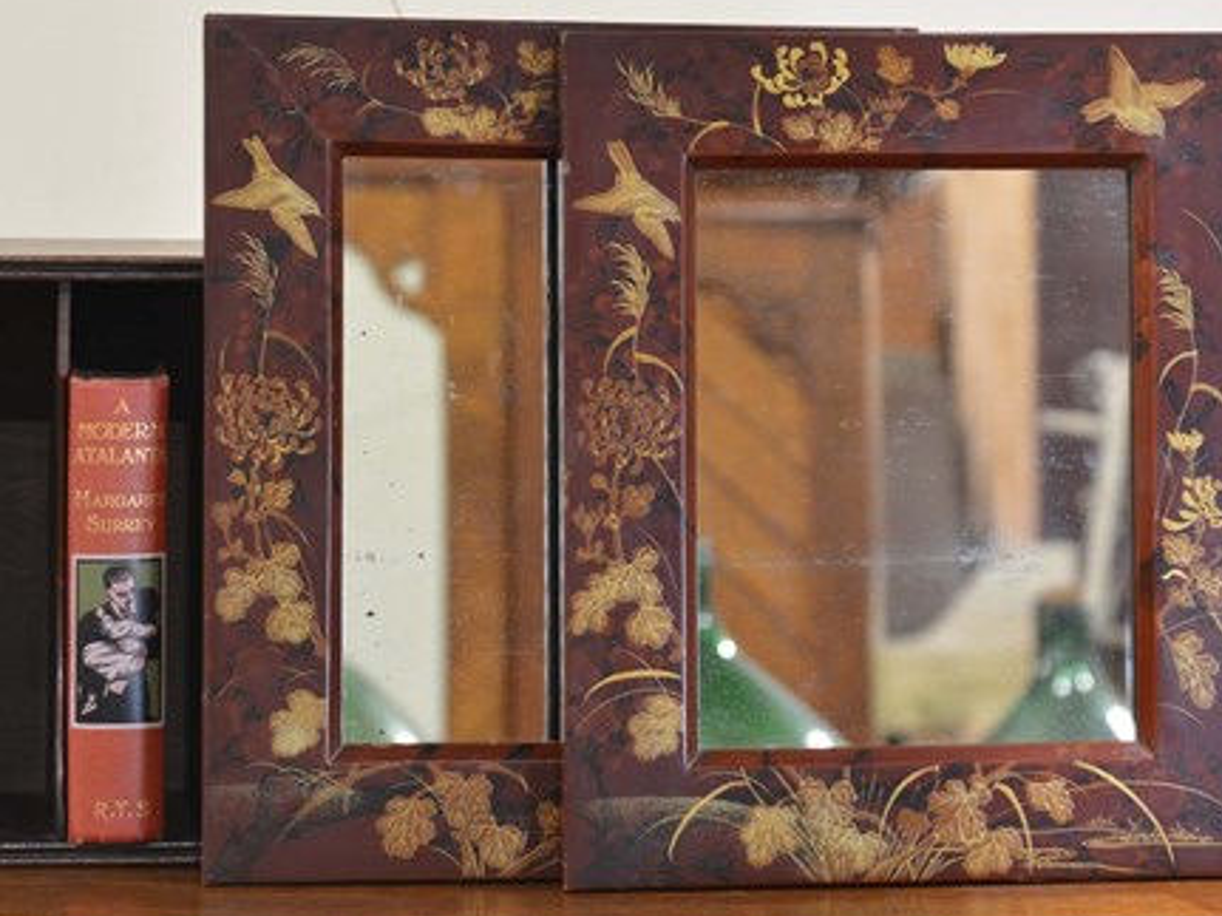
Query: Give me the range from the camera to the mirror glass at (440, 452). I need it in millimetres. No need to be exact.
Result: 1150
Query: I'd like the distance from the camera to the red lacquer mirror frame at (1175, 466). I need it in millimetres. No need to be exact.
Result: 1137
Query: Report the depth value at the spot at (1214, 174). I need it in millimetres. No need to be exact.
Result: 1140
